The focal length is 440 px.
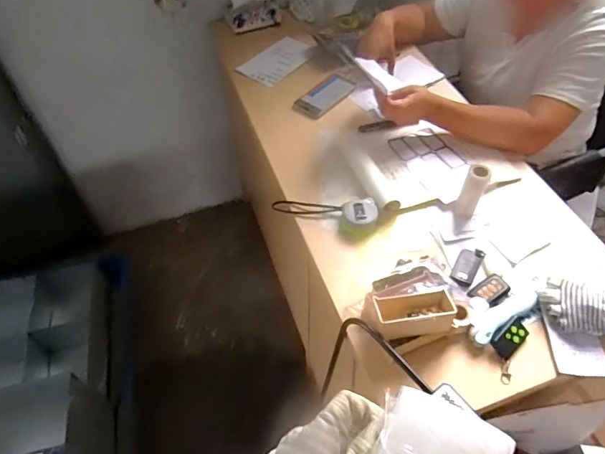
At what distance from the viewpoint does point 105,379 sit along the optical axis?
1.083m

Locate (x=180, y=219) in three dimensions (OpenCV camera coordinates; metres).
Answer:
(-0.474, -0.027, 1.707)

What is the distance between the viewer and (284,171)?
0.876 m

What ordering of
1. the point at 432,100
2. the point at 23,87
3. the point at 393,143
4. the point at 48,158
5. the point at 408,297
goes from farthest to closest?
the point at 48,158 → the point at 23,87 → the point at 393,143 → the point at 432,100 → the point at 408,297

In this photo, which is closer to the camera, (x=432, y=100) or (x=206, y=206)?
(x=432, y=100)

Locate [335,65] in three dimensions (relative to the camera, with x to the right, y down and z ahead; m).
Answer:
(0.080, -0.393, 1.083)

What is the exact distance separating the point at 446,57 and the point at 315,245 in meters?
1.228

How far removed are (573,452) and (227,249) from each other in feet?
3.797

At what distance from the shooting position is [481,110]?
0.850 m

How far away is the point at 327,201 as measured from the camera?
83.9cm

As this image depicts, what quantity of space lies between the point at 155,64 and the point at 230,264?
684 millimetres

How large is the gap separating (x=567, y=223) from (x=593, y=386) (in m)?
0.849

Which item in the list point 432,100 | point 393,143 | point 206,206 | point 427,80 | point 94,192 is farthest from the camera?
point 206,206

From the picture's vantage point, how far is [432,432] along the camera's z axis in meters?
0.253

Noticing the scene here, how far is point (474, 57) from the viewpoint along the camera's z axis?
1107 mm

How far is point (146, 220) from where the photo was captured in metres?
1.702

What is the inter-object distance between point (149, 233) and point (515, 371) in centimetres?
128.6

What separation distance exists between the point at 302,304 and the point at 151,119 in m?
0.750

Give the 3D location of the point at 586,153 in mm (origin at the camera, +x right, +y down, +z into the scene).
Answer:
(764, -196, 1182)

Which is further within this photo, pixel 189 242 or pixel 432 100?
pixel 189 242

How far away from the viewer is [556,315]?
0.653m

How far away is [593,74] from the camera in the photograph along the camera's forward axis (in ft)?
2.875
